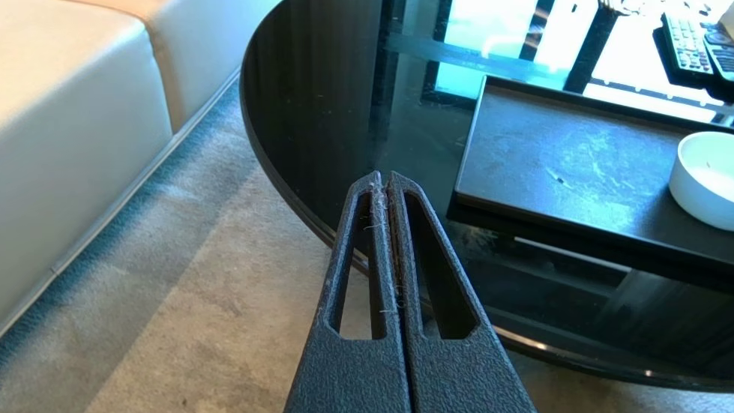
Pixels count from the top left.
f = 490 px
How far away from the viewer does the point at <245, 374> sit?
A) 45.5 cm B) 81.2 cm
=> B
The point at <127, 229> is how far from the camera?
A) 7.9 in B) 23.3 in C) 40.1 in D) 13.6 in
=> C
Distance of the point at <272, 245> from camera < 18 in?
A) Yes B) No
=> B
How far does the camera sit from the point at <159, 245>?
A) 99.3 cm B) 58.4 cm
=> A
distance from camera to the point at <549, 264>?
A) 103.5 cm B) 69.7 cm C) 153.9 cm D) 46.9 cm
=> D
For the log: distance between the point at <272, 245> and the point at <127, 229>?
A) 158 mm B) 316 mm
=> B
